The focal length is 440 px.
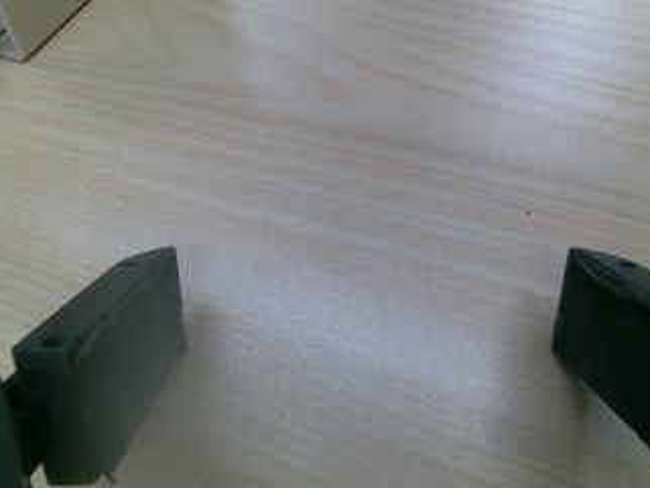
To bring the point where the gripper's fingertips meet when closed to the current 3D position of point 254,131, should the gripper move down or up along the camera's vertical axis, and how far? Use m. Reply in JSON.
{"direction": "up", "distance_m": 0.041}

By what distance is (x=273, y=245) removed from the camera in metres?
0.12

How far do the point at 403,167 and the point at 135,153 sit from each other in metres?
0.08

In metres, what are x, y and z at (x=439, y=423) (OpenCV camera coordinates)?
(0.025, 0.038, 0.094)

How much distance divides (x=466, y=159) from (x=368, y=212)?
35 mm

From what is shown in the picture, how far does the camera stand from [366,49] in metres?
0.15

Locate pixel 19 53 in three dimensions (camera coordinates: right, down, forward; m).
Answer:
(-0.104, -0.065, 0.151)

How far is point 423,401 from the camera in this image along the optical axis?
0.10 metres

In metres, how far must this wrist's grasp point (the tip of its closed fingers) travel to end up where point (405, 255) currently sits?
0.01

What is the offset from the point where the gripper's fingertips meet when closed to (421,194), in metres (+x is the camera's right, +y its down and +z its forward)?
(0.017, -0.020, 0.011)

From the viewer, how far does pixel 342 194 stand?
123mm

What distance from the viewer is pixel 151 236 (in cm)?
11.9

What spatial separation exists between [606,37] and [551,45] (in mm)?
21

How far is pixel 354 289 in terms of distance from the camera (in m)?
0.11

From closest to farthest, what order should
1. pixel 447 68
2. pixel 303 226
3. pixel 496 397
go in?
1. pixel 496 397
2. pixel 303 226
3. pixel 447 68

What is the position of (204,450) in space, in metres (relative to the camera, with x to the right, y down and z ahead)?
(-0.025, 0.043, 0.092)

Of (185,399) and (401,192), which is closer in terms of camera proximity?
(185,399)

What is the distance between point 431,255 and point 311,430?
2.03 inches

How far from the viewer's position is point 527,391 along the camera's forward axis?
97 millimetres

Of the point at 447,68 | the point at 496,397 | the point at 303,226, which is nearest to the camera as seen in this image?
the point at 496,397

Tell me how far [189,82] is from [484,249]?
10.7 centimetres

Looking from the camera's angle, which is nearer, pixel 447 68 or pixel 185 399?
pixel 185 399

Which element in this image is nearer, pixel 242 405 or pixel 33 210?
pixel 242 405

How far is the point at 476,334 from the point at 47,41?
0.565 ft

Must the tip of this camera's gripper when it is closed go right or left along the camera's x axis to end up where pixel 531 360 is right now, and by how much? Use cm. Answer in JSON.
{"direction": "right", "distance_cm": 3.7}

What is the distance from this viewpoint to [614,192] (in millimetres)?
122

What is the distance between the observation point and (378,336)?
0.10m
